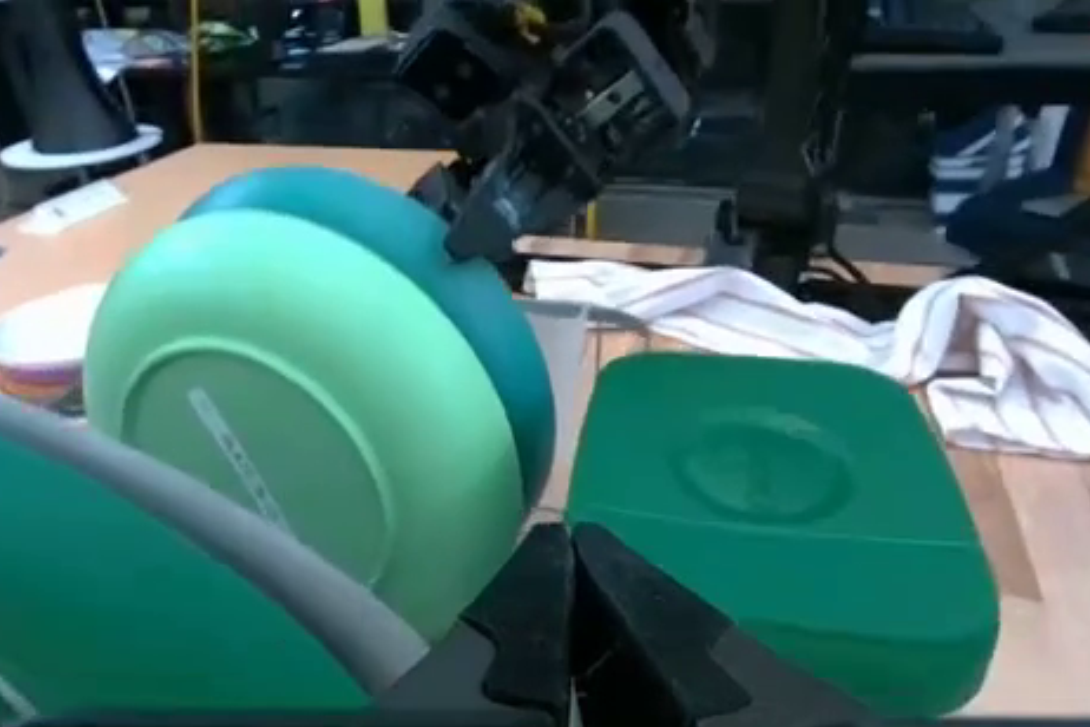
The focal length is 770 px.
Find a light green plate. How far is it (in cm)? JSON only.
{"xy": [289, 374], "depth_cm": 31.4}
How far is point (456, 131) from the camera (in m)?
0.389
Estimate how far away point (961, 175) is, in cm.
307.4
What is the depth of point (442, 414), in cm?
32.4
